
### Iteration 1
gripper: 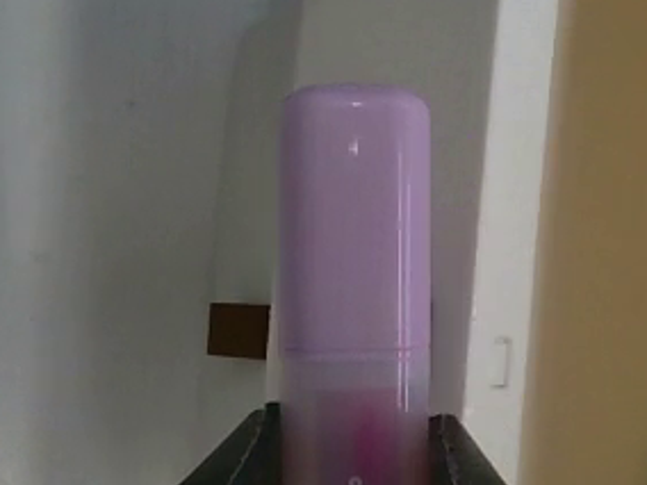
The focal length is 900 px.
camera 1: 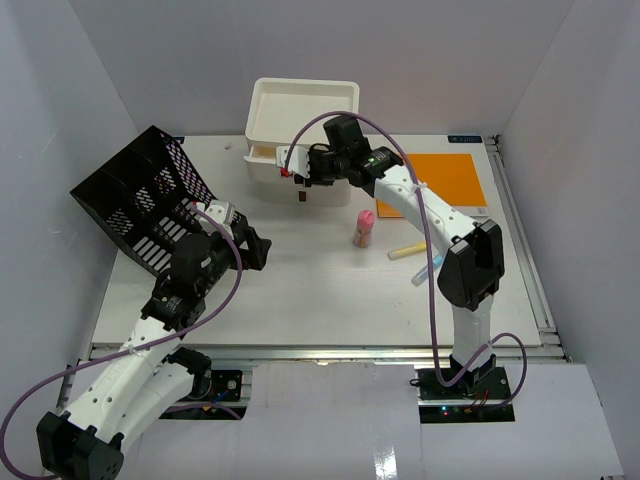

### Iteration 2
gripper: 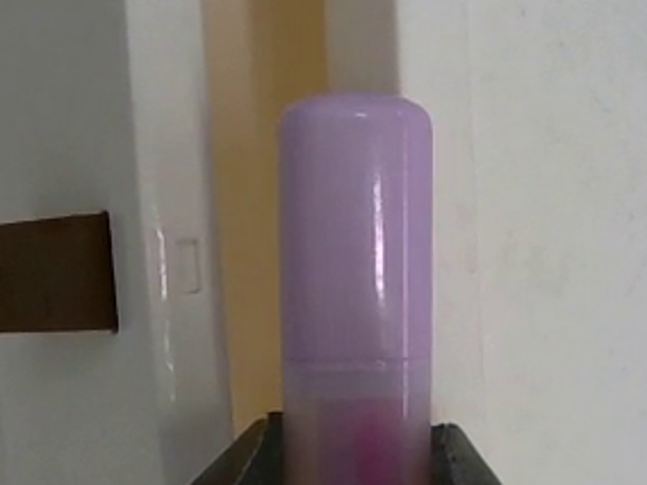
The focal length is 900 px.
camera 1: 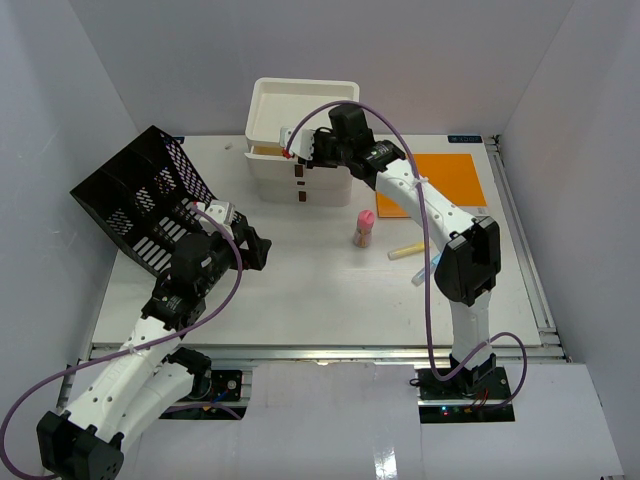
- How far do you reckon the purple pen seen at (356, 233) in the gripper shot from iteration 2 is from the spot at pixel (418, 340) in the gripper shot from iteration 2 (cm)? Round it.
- 2cm
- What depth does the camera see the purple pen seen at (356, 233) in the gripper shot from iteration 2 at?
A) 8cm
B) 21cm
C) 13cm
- C)
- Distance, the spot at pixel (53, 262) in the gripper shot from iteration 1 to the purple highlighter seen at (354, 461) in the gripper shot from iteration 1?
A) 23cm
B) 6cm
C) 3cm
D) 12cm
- A)
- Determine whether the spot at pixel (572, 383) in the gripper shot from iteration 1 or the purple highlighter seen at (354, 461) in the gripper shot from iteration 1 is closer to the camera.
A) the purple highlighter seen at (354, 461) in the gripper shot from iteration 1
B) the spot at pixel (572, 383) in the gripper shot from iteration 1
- A)
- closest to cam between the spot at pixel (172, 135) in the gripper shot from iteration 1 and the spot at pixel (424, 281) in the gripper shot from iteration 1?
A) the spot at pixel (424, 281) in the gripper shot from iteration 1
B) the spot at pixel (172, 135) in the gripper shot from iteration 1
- A)
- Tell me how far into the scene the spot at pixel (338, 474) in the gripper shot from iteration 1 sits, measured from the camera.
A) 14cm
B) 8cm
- A)
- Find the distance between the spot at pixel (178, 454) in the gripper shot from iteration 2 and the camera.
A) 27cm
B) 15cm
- B)
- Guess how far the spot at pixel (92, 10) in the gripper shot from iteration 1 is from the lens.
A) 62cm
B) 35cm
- B)
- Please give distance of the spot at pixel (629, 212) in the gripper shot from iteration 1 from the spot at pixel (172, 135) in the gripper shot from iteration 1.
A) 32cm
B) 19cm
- B)
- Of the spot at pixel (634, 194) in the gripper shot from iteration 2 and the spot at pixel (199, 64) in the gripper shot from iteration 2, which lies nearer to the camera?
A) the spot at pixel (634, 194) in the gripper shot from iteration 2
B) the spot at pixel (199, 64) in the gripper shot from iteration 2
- B)
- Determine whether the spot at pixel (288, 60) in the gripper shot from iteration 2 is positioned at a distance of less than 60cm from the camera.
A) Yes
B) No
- A)
